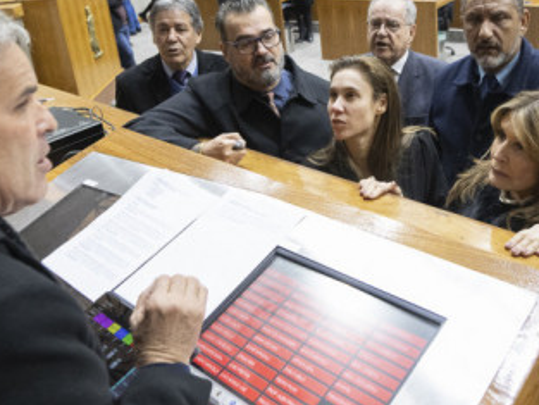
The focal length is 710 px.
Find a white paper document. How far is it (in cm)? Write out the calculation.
Position in the image: (130, 231)
Edge pixels: (64, 280), (197, 185)
Span in pixels = √((197 - 64)² + (280 - 185)²) = 163 px
Actual span ≈ 24.3 cm
Depth = focal length × actual span / span in pixels = 710 × 24.3 / 163 = 105.8 cm
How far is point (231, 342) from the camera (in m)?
0.856
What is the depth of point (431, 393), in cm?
74.7
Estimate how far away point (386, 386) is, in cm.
76.4
